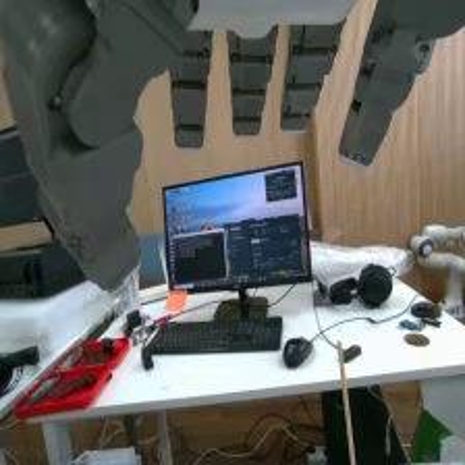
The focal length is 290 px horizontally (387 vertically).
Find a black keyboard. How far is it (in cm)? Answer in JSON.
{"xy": [250, 335], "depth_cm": 89.2}
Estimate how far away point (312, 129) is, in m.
2.545
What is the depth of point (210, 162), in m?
2.752
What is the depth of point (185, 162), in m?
2.776
